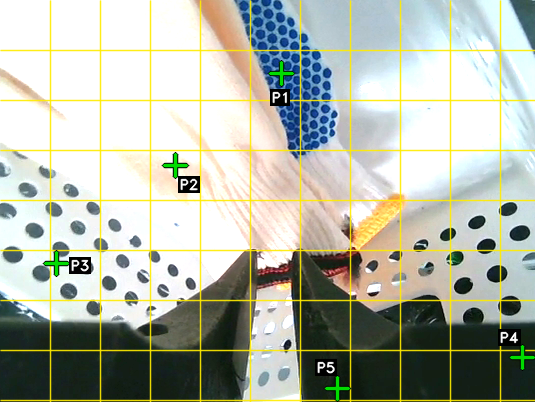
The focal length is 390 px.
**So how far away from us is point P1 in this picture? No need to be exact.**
14 centimeters.

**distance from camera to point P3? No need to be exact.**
19 centimeters.

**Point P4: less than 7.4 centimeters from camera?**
Yes.

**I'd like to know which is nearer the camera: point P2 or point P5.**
Point P5.

